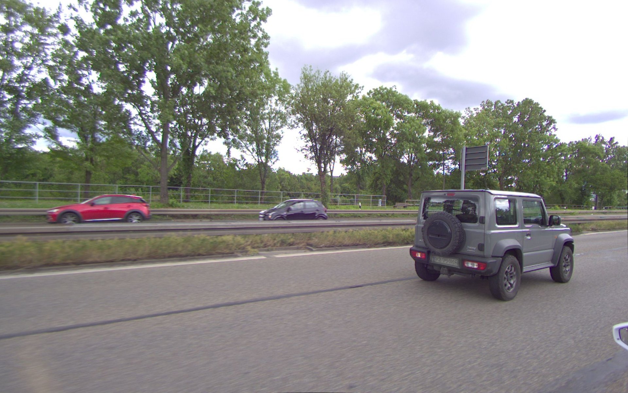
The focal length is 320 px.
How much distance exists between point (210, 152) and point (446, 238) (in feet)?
91.2

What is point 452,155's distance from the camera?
4446cm

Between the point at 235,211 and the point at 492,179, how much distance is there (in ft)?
138

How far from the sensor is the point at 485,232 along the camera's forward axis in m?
4.75

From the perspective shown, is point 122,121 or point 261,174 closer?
point 122,121

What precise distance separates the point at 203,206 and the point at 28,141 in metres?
12.8

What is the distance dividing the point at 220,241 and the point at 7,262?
13.3 feet

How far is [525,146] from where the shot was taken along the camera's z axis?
50967mm

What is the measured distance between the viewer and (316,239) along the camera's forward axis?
9877mm

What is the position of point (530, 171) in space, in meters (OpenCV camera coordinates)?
(31.47, -3.90, 47.30)

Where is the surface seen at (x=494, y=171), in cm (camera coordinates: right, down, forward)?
(2734, -401, 4935)

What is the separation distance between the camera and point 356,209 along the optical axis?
27.0 m

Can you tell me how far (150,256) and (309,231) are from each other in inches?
187

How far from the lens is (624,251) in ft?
33.7

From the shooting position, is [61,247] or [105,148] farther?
[105,148]

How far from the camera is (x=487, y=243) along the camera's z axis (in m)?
4.79

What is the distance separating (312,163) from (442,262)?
24206 mm

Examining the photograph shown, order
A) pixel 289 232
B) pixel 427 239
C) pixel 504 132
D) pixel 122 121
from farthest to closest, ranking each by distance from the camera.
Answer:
pixel 504 132 > pixel 122 121 > pixel 289 232 > pixel 427 239

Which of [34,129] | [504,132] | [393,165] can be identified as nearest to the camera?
[34,129]

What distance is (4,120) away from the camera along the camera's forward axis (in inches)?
834

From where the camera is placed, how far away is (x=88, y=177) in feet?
81.2

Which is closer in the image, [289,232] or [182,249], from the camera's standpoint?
[182,249]

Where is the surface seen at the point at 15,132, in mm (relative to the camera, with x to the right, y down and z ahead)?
(-19775, -4178, 21139)
